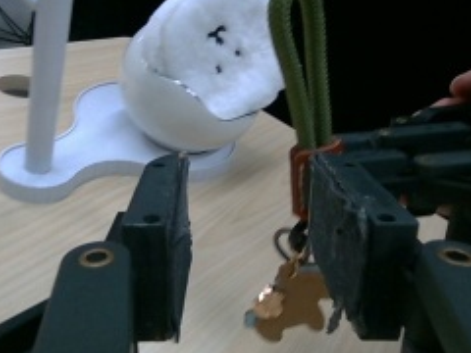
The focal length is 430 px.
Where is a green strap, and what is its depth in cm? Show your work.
Location: (309, 108)
Edge pixels: (280, 62), (325, 59)
Size in the image = sqrt((325 - 280)^2 + (62 - 59)^2) = 45 px
Physical size: about 1.7 cm
Distance from the camera = focal length * physical size / size in the image = 430 * 1.7 / 45 = 16.2 cm
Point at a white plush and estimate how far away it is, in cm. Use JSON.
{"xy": [209, 46], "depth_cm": 36.3}
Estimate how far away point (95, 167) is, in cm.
34.8
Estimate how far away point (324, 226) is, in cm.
9.7
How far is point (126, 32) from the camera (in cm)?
149.2
